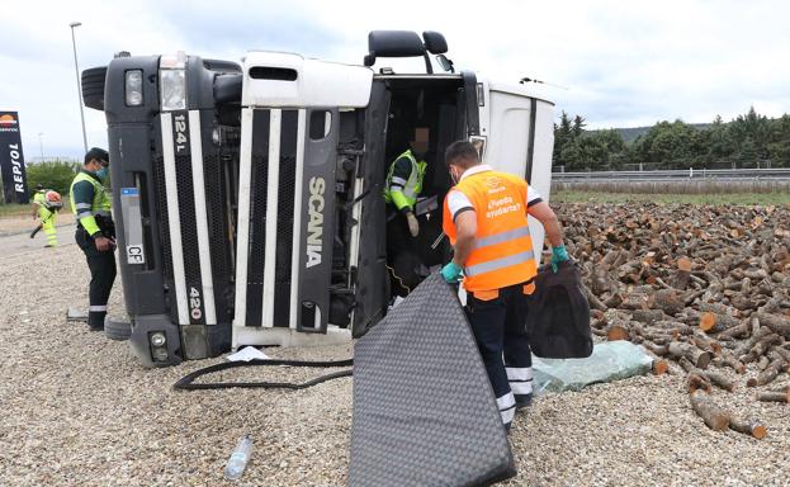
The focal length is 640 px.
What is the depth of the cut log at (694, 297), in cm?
628.9
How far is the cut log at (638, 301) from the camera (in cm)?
606.2
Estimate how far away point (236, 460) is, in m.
3.369
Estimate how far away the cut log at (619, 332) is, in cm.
516.6
